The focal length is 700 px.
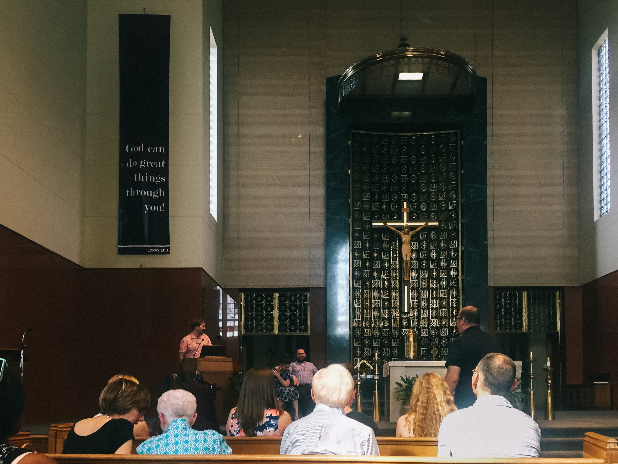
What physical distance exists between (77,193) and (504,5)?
391 inches

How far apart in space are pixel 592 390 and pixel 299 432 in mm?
11433

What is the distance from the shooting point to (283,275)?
1491cm

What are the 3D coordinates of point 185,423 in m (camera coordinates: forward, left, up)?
(3.68, 0.65, -1.00)

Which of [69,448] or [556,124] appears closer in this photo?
[69,448]

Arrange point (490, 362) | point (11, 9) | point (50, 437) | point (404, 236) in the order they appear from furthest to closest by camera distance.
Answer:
point (404, 236), point (11, 9), point (50, 437), point (490, 362)

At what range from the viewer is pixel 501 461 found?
287 centimetres

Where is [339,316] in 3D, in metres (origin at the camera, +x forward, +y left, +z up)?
(14.06, -0.61, -1.69)

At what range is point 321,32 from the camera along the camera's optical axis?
15266 mm

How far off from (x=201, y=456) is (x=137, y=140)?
935cm

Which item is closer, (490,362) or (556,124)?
(490,362)

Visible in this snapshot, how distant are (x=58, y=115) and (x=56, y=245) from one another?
1903 millimetres

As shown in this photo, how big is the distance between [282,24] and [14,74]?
7801mm

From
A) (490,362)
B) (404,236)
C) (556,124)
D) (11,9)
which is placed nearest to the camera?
(490,362)

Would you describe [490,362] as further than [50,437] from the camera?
No

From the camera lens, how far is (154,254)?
1147cm

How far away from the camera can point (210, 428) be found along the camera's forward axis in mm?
5480

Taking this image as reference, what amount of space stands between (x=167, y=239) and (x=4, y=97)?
384cm

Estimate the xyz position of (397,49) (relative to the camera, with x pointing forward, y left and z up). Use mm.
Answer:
(12102, -1531, 3152)

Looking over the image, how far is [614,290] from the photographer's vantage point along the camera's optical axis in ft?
42.3

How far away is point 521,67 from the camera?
15.2 metres

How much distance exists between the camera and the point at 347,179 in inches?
565

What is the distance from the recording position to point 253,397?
475cm
